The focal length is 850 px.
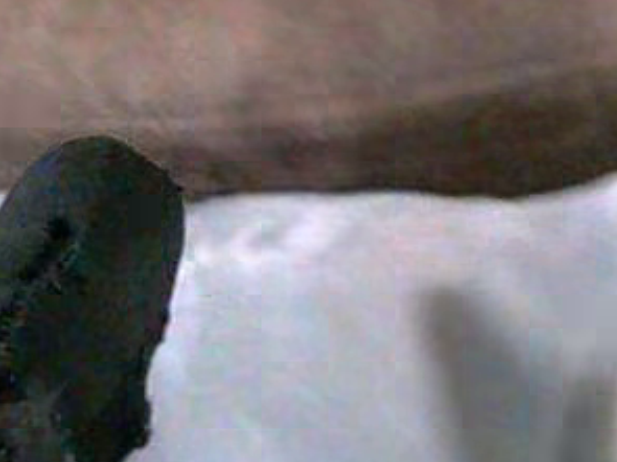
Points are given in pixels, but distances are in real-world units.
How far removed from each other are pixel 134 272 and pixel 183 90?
0.372 ft

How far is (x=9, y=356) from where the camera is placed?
68mm

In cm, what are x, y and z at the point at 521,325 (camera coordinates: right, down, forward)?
(4.3, 1.9, 17.1)

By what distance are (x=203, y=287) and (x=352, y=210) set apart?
0.125 ft

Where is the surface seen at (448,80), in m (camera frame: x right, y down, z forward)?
(0.030, -0.032, 0.177)

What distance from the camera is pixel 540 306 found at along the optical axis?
170mm

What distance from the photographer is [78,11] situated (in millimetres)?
194

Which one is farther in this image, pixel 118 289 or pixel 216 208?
pixel 216 208

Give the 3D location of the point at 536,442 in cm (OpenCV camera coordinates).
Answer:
(4.6, 4.2, 17.4)

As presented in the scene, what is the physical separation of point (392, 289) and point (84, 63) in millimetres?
87

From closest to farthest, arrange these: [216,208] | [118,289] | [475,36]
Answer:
[118,289], [475,36], [216,208]

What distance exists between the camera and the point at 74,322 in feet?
0.25

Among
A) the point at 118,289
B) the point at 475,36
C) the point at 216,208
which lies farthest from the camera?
the point at 216,208

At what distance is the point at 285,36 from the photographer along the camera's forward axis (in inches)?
7.09

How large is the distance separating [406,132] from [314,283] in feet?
0.13

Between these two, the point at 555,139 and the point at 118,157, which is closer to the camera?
the point at 118,157

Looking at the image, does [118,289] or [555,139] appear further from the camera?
[555,139]

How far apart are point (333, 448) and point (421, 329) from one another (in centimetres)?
3.1

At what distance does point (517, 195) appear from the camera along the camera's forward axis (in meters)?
0.21

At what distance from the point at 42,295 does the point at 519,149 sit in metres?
0.14

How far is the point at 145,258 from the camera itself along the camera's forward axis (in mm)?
91

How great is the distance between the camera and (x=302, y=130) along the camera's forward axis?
0.19 m

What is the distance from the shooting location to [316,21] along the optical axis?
17.7 cm
